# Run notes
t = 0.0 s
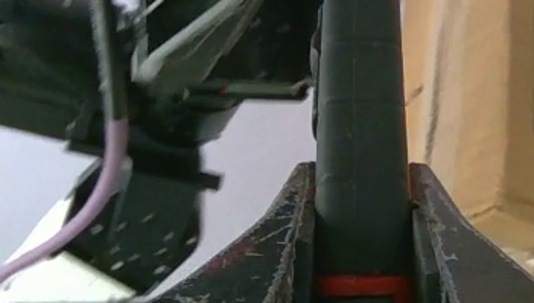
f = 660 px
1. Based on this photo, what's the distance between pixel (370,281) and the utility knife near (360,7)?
From pixel (370,281) to the utility knife near (360,7) it is 2.4 inches.
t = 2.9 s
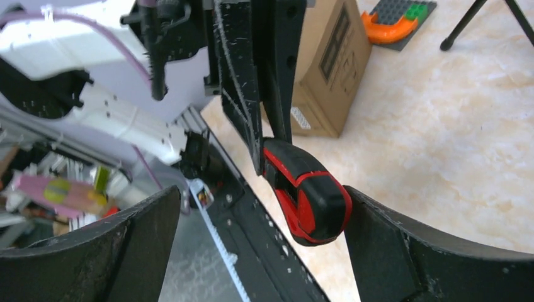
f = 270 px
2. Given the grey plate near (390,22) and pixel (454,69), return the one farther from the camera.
Between the grey plate near (390,22) and pixel (454,69), the one lying at greater depth is the grey plate near (390,22).
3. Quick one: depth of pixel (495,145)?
Looking through the camera, pixel (495,145) is about 15.9 inches away.
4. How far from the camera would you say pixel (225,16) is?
From the lens, pixel (225,16) is about 6.5 inches away.
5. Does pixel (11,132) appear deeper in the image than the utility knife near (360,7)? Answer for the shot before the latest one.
yes
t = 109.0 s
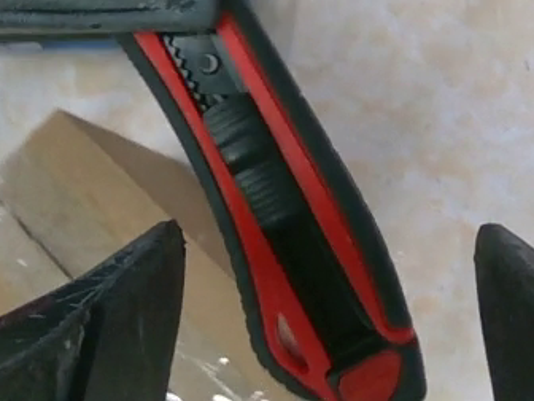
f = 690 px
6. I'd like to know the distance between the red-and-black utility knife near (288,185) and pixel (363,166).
The segment joining the red-and-black utility knife near (288,185) and pixel (363,166) has a length of 9.6 inches.
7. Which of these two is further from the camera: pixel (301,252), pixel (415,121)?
Comparing how far pixel (301,252) and pixel (415,121) are from the camera, the farther is pixel (415,121).
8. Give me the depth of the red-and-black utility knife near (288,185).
From where the picture was taken, the red-and-black utility knife near (288,185) is about 6.6 inches away.
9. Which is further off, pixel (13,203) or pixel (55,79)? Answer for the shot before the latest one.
Between pixel (13,203) and pixel (55,79), the one lying at greater depth is pixel (13,203).
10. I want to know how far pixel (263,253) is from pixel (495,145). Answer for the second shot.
distance from pixel (263,253) to pixel (495,145) is roughly 16.6 inches
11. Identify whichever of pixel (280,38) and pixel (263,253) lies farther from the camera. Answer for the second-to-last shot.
Seen from the camera, of pixel (280,38) and pixel (263,253) the further one is pixel (263,253).
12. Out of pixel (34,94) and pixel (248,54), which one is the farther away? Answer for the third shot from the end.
Given pixel (34,94) and pixel (248,54), the farther one from the lens is pixel (34,94).
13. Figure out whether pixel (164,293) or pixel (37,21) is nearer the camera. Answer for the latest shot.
Between pixel (37,21) and pixel (164,293), the one more in the foreground is pixel (164,293).
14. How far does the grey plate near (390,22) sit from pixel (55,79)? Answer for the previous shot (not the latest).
The direct distance between pixel (55,79) and the grey plate near (390,22) works out to 24.7 inches.
